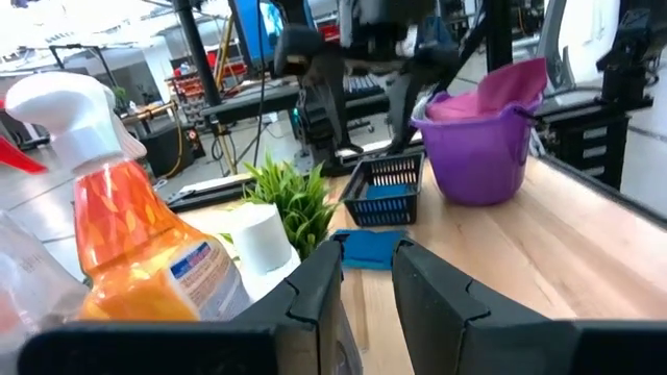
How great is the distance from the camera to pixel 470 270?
1.178 ft

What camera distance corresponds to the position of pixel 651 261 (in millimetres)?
312

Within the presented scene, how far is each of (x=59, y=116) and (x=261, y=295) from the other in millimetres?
153

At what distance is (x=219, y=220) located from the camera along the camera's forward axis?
63.8 cm

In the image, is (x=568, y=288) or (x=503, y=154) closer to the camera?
(x=568, y=288)

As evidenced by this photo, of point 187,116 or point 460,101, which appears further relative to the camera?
point 187,116

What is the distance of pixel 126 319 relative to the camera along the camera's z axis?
0.172 m

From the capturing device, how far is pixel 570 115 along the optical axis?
653mm

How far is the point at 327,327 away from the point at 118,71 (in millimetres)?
5230

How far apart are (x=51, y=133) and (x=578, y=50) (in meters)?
4.122

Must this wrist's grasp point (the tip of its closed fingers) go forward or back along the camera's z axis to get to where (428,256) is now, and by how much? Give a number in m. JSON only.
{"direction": "back", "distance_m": 0.022}

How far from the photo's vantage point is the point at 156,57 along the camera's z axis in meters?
4.392

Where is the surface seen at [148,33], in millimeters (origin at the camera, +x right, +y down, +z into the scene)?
(-2407, -2018, 4287)

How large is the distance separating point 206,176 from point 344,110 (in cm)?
384.3

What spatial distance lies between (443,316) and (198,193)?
0.782 meters

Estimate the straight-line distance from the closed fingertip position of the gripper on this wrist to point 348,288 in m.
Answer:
0.285

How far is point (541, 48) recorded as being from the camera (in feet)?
6.724

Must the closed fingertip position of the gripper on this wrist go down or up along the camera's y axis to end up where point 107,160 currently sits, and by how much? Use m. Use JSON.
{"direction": "up", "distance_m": 0.037}

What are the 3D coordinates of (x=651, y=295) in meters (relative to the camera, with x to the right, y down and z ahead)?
(0.264, 0.087, 0.280)

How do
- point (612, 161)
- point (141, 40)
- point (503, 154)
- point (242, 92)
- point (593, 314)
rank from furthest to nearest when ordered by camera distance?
point (141, 40), point (242, 92), point (612, 161), point (503, 154), point (593, 314)

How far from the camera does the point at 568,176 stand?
1.591 ft

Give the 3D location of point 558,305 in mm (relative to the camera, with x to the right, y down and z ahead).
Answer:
(194, 100, 293)

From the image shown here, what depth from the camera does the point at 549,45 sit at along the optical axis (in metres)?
2.033

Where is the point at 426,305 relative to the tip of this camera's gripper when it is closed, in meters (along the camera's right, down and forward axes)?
(0.010, 0.007, -0.033)

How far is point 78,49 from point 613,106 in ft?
17.059

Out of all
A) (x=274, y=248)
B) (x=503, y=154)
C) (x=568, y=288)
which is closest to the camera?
(x=274, y=248)

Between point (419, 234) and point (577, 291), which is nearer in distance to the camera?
point (577, 291)
